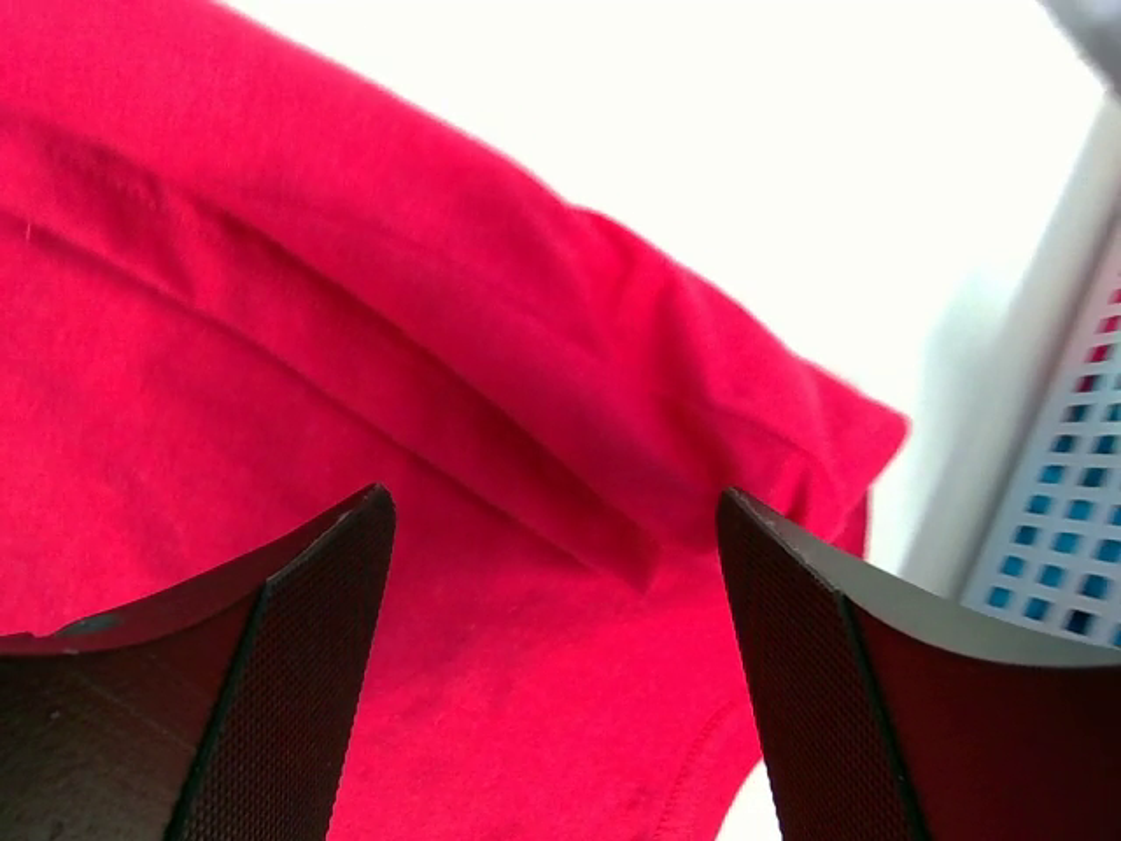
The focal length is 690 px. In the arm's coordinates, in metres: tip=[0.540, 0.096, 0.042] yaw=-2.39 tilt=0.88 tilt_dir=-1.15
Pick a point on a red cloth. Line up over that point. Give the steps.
Red cloth: at (286, 296)
Going straight down, the gripper lands at: (527, 491)
Error right in the image ≈ -0.053 m
Error up in the image ≈ 0.044 m
Image right, in the arm's axes = (cos(yaw), sin(yaw)) = (cos(-2.39), sin(-2.39)) = (-0.731, -0.683)
Image up, in the arm's axes = (-sin(yaw), cos(yaw)) = (0.683, -0.731)
Move = error right × image right + error up × image up = -0.053 × (-0.731, -0.683) + 0.044 × (0.683, -0.731) = (0.069, 0.004) m
Goal = tip + move = (0.540, 0.096) + (0.069, 0.004) = (0.609, 0.100) m
Length of the move = √(0.069² + 0.004²) = 0.069 m
Lined up before moving (within 0.02 m)? 0.069 ≥ 0.02, so no
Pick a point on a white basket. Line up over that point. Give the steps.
White basket: at (1048, 568)
Going straight down, the gripper lands at: (527, 491)
Error right in the image ≈ 0.146 m
Error up in the image ≈ -0.025 m
Image right, in the arm's axes = (cos(yaw), sin(yaw)) = (cos(-2.39), sin(-2.39)) = (-0.731, -0.683)
Image up, in the arm's axes = (-sin(yaw), cos(yaw)) = (0.683, -0.731)
Move = error right × image right + error up × image up = 0.146 × (-0.731, -0.683) + (-0.025) × (0.683, -0.731) = (-0.124, -0.081) m
Goal = tip + move = (0.540, 0.096) + (-0.124, -0.081) = (0.416, 0.015) m
Length of the move = √((-0.124)² + (-0.081)²) = 0.148 m
Lined up before moving (within 0.02 m)? 0.148 ≥ 0.02, so no
